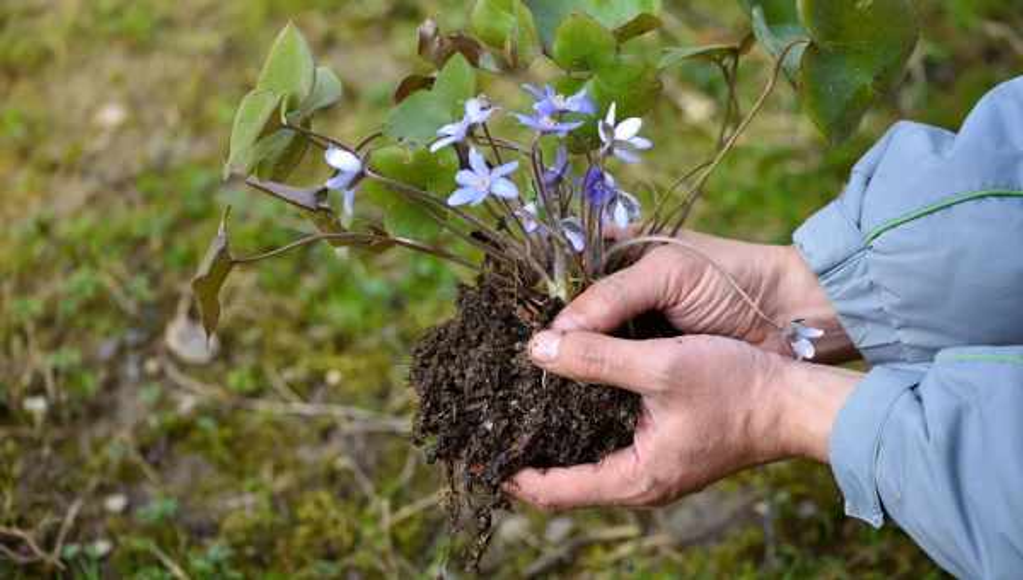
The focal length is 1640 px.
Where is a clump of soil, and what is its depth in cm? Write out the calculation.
Location: (503, 401)
Edge pixels: (459, 292), (534, 466)
Size in the image = sqrt((534 - 459)**2 + (466 - 292)**2) = 189 px
Physical size ~ 9.0 cm
Distance = focal length * physical size / size in the image = 1640 * 9.0 / 189 = 78.1 cm
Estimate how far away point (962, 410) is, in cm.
69.8
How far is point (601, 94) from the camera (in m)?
0.733
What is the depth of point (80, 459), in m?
0.986
